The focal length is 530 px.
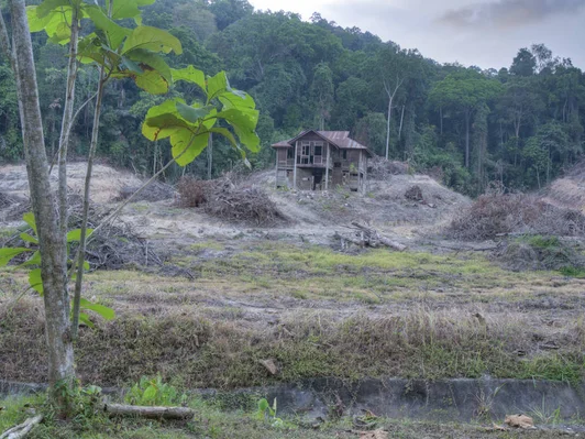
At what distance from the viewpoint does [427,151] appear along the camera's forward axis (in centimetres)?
5203

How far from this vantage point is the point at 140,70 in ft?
8.44

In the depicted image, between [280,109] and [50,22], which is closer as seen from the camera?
[50,22]

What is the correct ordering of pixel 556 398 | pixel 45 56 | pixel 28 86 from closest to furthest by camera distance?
pixel 28 86
pixel 556 398
pixel 45 56

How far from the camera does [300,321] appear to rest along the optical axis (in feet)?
22.4

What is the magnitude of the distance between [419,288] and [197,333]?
17.2ft

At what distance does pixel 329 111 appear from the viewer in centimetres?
5348

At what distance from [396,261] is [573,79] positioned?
50.4m

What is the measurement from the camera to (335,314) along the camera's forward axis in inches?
294

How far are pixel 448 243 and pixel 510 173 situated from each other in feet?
123

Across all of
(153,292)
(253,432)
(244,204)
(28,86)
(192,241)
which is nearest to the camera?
(28,86)

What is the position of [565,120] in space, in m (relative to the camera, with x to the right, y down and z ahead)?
(29.06, -10.52, 55.55)

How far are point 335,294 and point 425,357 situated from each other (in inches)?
126

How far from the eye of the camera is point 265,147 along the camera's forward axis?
43.6 metres

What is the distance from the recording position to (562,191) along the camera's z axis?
130 ft

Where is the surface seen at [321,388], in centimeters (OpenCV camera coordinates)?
(34, 198, 616)

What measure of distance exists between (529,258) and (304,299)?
792cm

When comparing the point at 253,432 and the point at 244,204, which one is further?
the point at 244,204

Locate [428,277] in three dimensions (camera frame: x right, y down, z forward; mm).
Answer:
(3022, 1297, 11668)

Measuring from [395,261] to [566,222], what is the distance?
1180 centimetres

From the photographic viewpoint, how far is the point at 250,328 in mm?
6860

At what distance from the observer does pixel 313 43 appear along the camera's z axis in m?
60.0

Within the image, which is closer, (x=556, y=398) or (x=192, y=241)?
(x=556, y=398)
